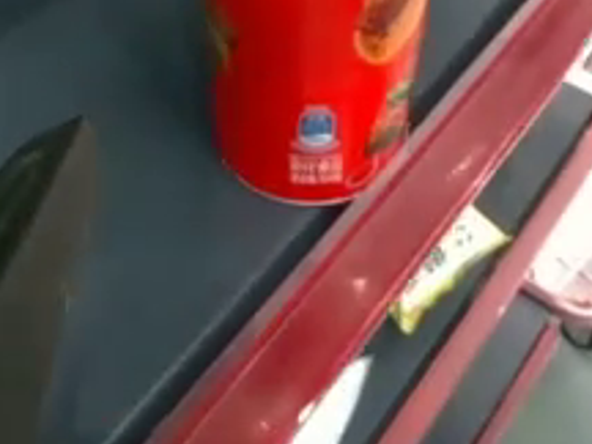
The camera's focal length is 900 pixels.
Query: For the spot at (x=365, y=259) and the spot at (x=327, y=434), which is farther from the camera?
Result: The spot at (x=327, y=434)
Query: what's the real distance the spot at (x=365, y=259) to the spot at (x=168, y=346)
Result: 7.3 cm
Query: what is distance of the spot at (x=576, y=316) to the camera
Result: 116.8 cm
